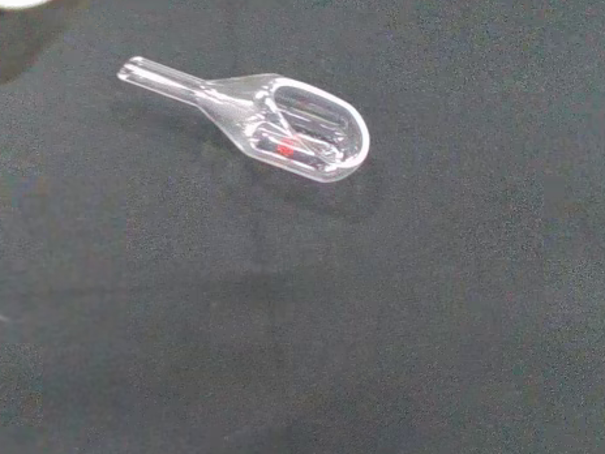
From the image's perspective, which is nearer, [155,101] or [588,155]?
[155,101]

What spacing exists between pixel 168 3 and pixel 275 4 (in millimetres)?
52

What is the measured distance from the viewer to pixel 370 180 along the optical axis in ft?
1.152

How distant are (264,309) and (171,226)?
51 mm

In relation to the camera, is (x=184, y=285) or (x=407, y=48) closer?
(x=184, y=285)

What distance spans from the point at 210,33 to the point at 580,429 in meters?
0.236

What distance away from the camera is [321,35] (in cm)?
38.8

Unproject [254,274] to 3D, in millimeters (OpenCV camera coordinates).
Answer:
(-19, 19, 316)

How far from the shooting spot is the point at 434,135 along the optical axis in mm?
371

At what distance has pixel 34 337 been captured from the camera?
0.286 meters

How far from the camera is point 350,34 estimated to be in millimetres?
393

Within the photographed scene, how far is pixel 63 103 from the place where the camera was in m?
0.339

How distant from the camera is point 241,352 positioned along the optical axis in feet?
0.980

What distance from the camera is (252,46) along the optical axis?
0.376m

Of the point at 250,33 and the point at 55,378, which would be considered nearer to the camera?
the point at 55,378

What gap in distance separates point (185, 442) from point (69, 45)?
0.607 ft

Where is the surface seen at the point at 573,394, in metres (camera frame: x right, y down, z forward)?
(0.108, 0.067, 0.319)
